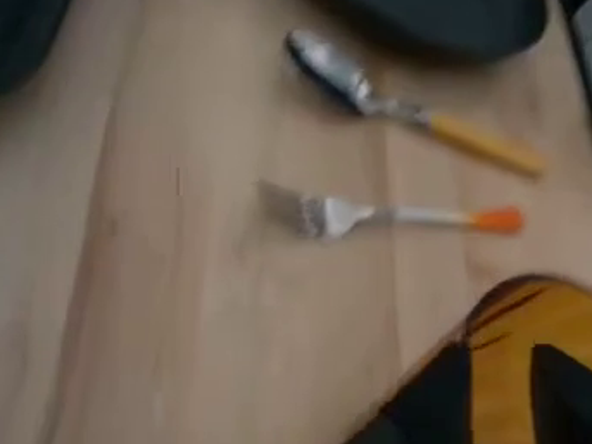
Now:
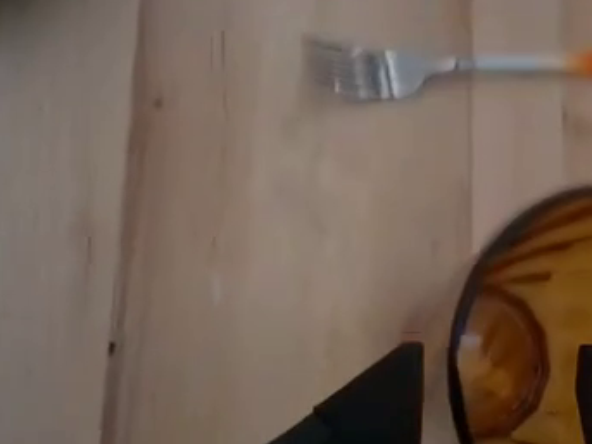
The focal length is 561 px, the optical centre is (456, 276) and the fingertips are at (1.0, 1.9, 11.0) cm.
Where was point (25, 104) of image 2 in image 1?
out of view
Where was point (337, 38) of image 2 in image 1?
[287, 186]
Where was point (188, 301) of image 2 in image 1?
[128, 417]
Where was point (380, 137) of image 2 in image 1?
[319, 268]
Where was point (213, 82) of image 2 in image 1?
[170, 213]
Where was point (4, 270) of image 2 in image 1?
out of view
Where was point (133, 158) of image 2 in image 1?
[81, 279]
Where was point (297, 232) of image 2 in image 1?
[244, 348]
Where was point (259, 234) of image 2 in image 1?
[207, 349]
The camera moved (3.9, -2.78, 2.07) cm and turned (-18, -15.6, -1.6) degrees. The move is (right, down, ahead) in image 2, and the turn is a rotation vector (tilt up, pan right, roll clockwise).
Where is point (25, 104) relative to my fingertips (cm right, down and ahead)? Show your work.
Match in image 1: out of view, so can't triangulate
Depth by eye ≈ 19.2 cm
Right of the camera ≈ -15.0 cm
Down from the camera ≈ -6.0 cm
From the fingertips = (right, down, depth) − fingertips = (-15.0, -6.0, 19.2) − (1.0, 1.9, 11.0) = (-16.0, -7.9, 8.2) cm
Is that point where the fingertips would close? no
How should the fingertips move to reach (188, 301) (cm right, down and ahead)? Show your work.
Match in image 1: (128, 417)
Lens distortion: small
With the camera's turn undone = (128, 417) rotated by (18, 15.6, 1.6) degrees = (314, 226)
Disparity in x = 314 − 188 = 126 px
Pixels from centre = 314 − 456 = -142 px
Depth = (focal length × move right − pixels from centre × move ahead) ÷ disparity = (561 × 3.9 − (-142) × 2.07) ÷ 126 = (2187.9 − (-293.94)) ÷ 126 = 2481.84 ÷ 126 = 19.7 cm
Right of the camera = (x − centre x) × depth ÷ focal length = (188 − 456) × 19.7 ÷ 561 = -9.4 cm
Down from the camera = (y − centre y) × depth ÷ focal length = (301 − 276) × 19.7 ÷ 561 = 0.9 cm
From the fingertips = (right, down, depth) − fingertips = (-9.4, 0.9, 19.7) − (1.0, 1.9, 11.0) = (-10.4, -1.0, 8.7) cm
Is that point where the fingertips would close? no
